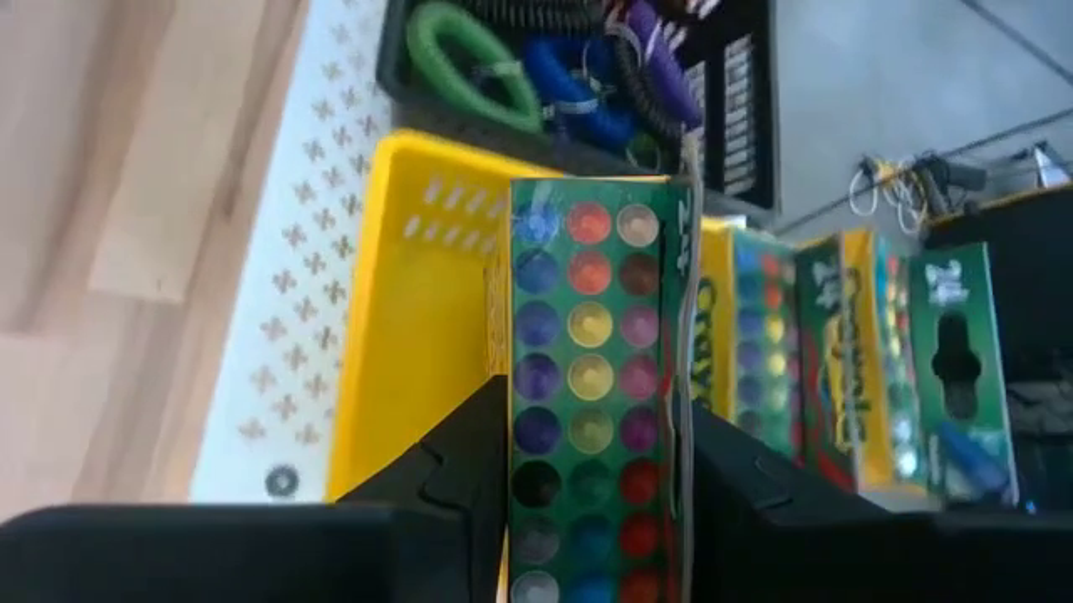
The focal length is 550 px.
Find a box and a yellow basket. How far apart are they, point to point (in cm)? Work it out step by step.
Box: pixel (956, 334), depth ≈ 14.9 cm
Yellow basket: pixel (419, 362), depth ≈ 19.1 cm
Gap across the image ≈ 15.8 cm
Depth gap = 19.1 − 14.9 = 4.2 cm
Total distance = √(gap across the image² + depth gap²) = √(15.8² + 4.2²) = 16.3 cm
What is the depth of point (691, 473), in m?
0.073
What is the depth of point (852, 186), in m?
2.008
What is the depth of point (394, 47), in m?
0.169
